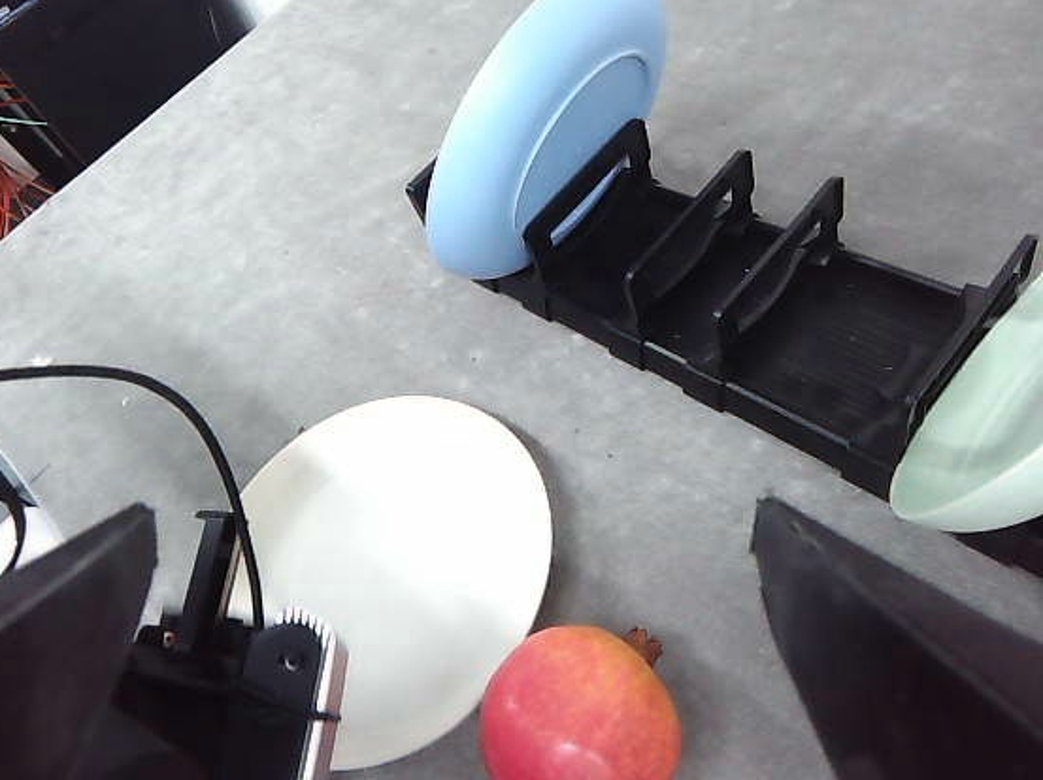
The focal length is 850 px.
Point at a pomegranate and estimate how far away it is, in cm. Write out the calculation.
Pixel: (576, 705)
Opposite edges: (483, 702), (672, 702)
Span in pixels = 672 − 483 = 189 px
True span ≈ 7.4 cm
Distance = focal length × true span ÷ span in pixels = 850 × 7.4 ÷ 189 = 33.3 cm
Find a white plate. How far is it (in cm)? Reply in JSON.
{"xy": [398, 517], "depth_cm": 48.6}
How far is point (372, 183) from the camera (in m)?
0.697
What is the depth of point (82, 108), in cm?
175.3
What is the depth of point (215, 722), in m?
0.272
